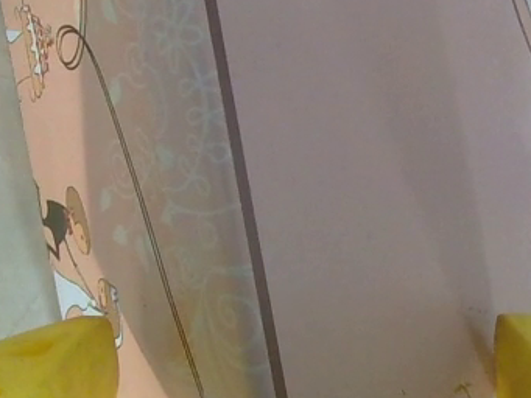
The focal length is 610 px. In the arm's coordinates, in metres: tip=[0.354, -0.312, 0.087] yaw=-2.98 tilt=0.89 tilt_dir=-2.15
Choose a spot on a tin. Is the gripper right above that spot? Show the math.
Tin: pixel (366, 86)
Going straight down, the gripper lands at: (300, 349)
Gap right in the image ≈ -0.004 m
Gap up in the image ≈ 0.037 m
Image right, in the arm's axes = (cos(yaw), sin(yaw)) = (cos(-2.98), sin(-2.98)) = (-0.987, -0.161)
Image up, in the arm's axes = (-sin(yaw), cos(yaw)) = (0.161, -0.987)
Move = gap right × image right + gap up × image up = -0.004 × (-0.987, -0.161) + 0.037 × (0.161, -0.987) = (0.010, -0.036) m
Goal = tip + move = (0.354, -0.312) + (0.010, -0.036) = (0.364, -0.348) m
Distance to move = √(0.010² + (-0.036)²) = 0.037 m
Lined up (within 0.02 m)? 0.037 ≥ 0.02, so no
